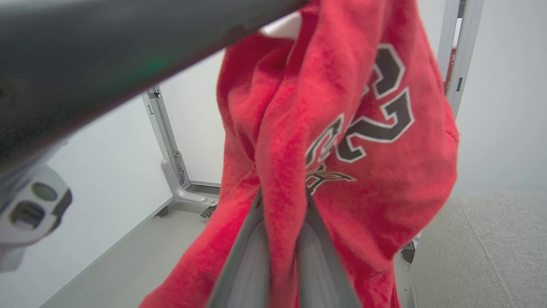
Question: Does the surface at (x=402, y=268) lie beyond 90 cm of the camera? Reply YES or NO.
Answer: NO

Question: Now find how far the surface at (x=500, y=250) is from the surface at (x=203, y=135).
Answer: About 89.7 cm

Question: how far is it the surface at (x=282, y=186) to the surface at (x=474, y=28)
Answer: About 74.0 cm

